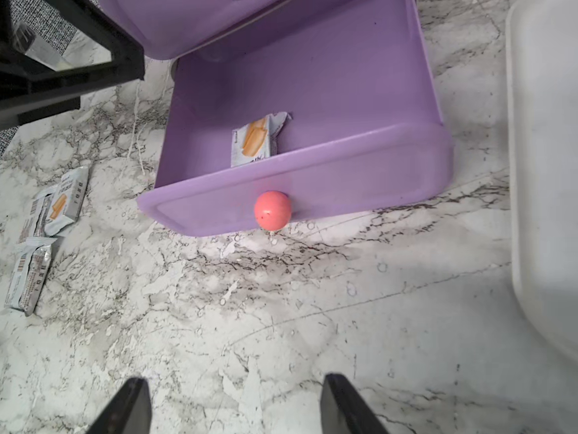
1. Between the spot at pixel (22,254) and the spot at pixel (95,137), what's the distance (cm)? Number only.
17.9
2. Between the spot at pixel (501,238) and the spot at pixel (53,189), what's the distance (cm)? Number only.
48.7
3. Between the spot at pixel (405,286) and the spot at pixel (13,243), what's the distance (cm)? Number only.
50.1
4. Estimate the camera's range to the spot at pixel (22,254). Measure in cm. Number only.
36.4
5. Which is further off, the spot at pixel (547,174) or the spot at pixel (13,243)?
spot at pixel (13,243)
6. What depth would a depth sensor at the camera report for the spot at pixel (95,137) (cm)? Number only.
44.7
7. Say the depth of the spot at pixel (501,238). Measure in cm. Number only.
19.9
